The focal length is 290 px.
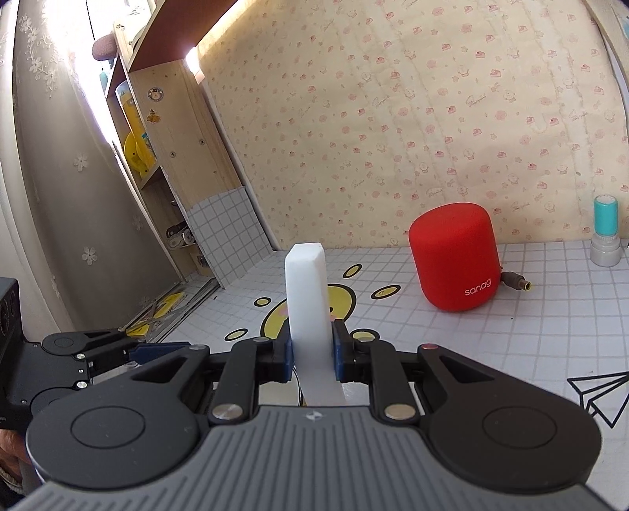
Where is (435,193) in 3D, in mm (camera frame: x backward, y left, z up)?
(-326, -143, 75)

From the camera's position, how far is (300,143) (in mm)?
408

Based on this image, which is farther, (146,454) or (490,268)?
(490,268)

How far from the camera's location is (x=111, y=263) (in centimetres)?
52.9

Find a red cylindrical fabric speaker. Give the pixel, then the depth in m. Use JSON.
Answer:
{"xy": [456, 256], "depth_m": 0.211}

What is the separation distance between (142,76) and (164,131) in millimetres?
124

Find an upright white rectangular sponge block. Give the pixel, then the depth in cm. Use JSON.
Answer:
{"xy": [308, 298], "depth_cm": 10.9}

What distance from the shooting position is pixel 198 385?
0.073 m

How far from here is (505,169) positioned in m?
0.254

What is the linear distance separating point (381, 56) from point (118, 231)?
0.599m

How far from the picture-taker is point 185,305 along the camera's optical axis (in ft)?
1.655

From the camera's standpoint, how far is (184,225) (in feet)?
1.990

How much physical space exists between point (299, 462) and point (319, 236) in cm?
46.4

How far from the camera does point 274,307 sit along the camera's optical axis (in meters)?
0.384

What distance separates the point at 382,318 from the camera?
280 mm

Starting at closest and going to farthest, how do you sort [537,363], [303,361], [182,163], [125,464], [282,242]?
[125,464], [303,361], [537,363], [182,163], [282,242]

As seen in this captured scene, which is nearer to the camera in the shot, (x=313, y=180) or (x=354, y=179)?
(x=354, y=179)

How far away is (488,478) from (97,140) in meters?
0.723

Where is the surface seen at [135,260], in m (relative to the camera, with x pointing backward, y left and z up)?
(-0.580, 0.409, -0.009)
